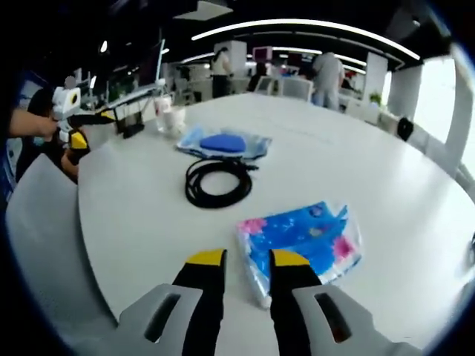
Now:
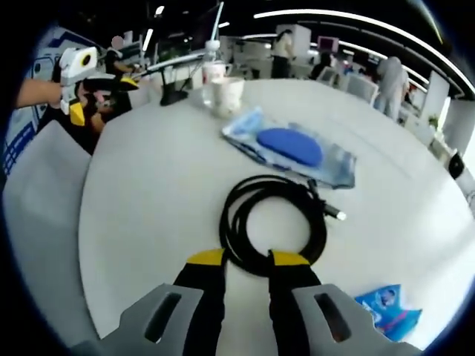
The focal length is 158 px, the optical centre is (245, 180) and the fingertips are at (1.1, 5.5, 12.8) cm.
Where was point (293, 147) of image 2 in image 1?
[225, 144]
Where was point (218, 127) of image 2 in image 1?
[173, 144]
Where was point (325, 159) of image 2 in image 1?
[247, 145]
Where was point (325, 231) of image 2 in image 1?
[250, 181]
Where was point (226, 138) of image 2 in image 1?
[179, 149]
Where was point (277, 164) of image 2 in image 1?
[214, 155]
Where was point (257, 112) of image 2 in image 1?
[198, 127]
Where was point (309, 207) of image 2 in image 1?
[237, 170]
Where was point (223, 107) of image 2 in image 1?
[174, 129]
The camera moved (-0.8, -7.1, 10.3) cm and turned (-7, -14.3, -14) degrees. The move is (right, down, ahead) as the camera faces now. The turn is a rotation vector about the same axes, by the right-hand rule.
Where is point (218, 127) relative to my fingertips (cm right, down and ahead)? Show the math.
In image 1: (173, 144)
Lens distortion: too large to triangulate
Depth ≈ 28.6 cm
Right of the camera ≈ -5.0 cm
Down from the camera ≈ -10.1 cm
Offset = (right, down, depth) - fingertips = (-5.0, -10.1, 28.6) - (1.1, 5.5, 12.8) = (-6.1, -15.6, 15.8) cm
Is that point where the fingertips would close? no
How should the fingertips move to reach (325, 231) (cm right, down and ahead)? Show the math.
In image 1: (250, 181)
Lens distortion: too large to triangulate
Depth ≈ 13.4 cm
Right of the camera ≈ 7.8 cm
Down from the camera ≈ 5.0 cm
Offset = (right, down, depth) - fingertips = (7.8, 5.0, 13.4) - (1.1, 5.5, 12.8) = (6.7, -0.5, 0.6) cm
Is that point where the fingertips would close? no
